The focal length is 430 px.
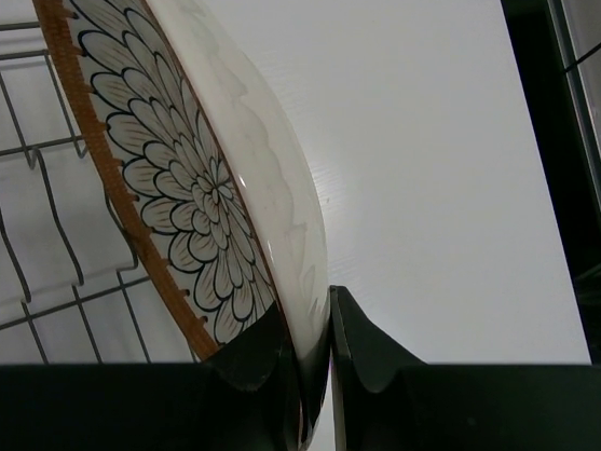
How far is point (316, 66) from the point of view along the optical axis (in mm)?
396

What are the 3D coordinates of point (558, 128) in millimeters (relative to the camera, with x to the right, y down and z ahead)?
(398, -149, 636)

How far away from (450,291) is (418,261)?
0.172 feet

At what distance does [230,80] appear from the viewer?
9.5 cm

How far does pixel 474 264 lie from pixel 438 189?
9.3cm

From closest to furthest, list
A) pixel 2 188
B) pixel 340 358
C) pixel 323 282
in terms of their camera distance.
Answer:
pixel 340 358, pixel 323 282, pixel 2 188

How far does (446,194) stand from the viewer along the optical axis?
1.453 ft

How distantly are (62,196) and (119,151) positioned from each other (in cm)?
12.2

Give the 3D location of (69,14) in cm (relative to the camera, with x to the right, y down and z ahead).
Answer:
(-9.6, -8.7, 18.0)

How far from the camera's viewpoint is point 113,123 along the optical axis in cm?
21.9

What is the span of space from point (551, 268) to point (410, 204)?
0.217 m

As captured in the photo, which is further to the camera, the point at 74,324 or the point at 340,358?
the point at 74,324

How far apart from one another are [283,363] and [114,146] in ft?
0.609

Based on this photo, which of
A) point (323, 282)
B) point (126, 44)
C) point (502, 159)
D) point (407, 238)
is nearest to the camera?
point (323, 282)

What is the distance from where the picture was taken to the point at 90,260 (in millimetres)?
323

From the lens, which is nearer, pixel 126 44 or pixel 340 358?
pixel 340 358

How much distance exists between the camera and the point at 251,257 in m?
0.191

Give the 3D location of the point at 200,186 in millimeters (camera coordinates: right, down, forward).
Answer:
(-49, -19, 210)

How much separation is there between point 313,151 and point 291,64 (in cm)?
8.1

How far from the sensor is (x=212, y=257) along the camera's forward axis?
0.738ft

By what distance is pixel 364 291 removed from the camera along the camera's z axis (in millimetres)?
403

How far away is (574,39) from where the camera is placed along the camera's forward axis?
61.7 cm

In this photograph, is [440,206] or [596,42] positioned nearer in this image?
[440,206]
